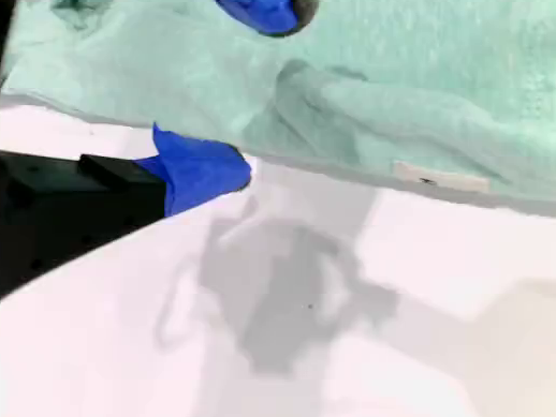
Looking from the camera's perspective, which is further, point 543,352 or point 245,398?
point 245,398

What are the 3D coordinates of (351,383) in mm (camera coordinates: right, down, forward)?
(21, 50, 123)

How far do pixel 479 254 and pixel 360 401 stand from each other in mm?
52

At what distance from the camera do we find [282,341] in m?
0.137

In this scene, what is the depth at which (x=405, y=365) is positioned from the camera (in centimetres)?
11.6

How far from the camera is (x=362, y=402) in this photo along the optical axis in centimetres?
12.1

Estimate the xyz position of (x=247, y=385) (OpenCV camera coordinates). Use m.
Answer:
(-0.010, 0.059, 0.143)

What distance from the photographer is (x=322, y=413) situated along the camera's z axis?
0.127 meters

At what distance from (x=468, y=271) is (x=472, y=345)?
1.8cm

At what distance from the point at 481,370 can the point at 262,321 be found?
0.215 feet

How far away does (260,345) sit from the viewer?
141mm

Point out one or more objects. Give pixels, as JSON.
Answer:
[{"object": "tshirt", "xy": [430, 62]}]

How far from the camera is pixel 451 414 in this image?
110mm

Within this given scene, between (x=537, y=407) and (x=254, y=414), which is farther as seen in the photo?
(x=254, y=414)

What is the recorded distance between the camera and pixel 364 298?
12.4cm

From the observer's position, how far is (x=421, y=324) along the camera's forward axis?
0.380 feet
